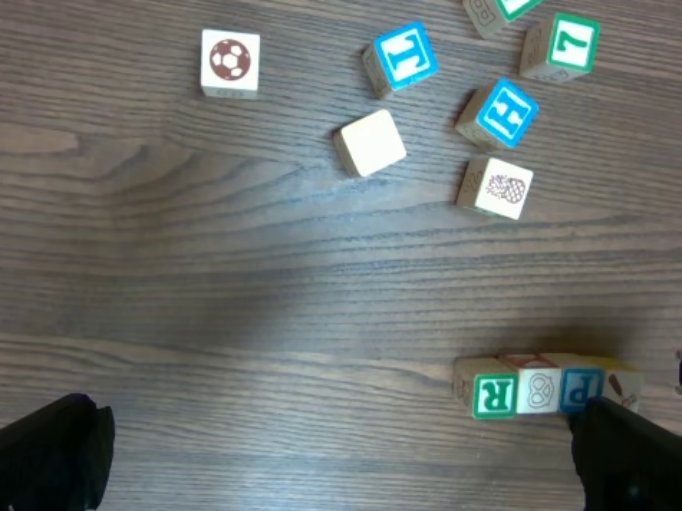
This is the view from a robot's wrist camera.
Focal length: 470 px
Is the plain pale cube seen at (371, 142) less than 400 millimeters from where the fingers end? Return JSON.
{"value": true}
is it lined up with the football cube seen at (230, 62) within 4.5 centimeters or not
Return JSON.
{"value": false}
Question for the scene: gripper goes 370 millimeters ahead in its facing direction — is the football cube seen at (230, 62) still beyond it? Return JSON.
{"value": false}
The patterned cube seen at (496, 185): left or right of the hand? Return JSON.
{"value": "right"}
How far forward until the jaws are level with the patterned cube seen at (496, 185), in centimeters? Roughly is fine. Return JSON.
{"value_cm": 20}
